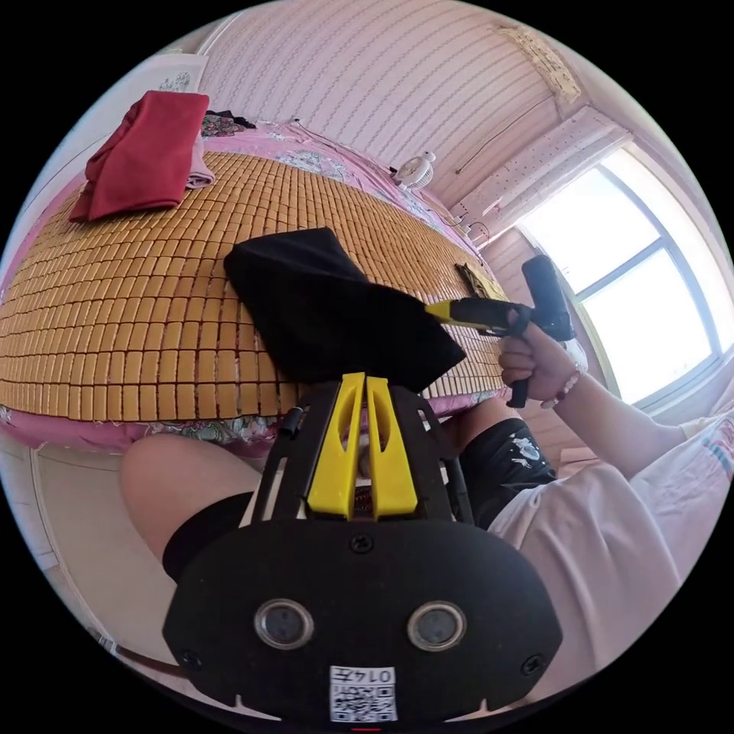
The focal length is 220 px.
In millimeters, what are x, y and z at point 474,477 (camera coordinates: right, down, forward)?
(222, 221, 400)

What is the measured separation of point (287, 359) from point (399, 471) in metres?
0.22

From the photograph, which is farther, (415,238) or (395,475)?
(415,238)

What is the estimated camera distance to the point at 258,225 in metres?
0.33

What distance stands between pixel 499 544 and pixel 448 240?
1.26 metres

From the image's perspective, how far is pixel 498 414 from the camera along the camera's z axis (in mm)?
514

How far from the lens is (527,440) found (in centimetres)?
40.9

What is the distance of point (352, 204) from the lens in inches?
22.60

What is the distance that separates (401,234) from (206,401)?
2.477 ft

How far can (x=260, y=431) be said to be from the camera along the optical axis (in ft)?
0.81

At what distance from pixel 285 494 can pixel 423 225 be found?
1128mm

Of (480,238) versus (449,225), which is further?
(480,238)

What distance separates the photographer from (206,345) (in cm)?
21.4

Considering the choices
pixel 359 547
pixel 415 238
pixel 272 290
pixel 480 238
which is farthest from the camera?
pixel 480 238

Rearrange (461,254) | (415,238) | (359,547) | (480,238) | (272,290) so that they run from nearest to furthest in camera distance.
(359,547), (272,290), (415,238), (461,254), (480,238)

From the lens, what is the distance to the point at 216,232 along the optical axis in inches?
10.67

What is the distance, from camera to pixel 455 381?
0.46 meters

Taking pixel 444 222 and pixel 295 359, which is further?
pixel 444 222

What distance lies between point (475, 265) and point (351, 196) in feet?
2.57

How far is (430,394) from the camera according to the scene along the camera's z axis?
39.7 cm

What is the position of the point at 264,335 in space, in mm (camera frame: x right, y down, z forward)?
(-138, -50, 256)

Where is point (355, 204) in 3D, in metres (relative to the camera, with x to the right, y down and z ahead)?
(-0.052, -0.564, 0.585)

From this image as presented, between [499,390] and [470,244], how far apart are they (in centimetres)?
122.0
